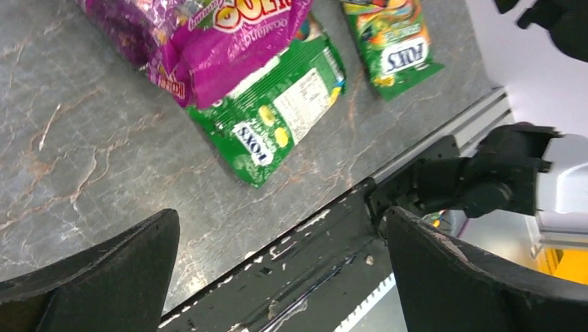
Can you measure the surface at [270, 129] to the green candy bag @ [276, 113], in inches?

The distance is about 0.6 in.

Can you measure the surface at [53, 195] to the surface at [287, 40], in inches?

The distance is about 7.7 in.

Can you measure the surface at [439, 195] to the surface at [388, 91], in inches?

The distance is about 5.3 in.

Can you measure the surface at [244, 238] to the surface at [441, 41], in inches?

The distance is about 16.6 in.

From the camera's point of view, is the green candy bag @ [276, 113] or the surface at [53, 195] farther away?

The green candy bag @ [276, 113] is the more distant one.

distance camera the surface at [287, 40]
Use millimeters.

That's 268 mm.

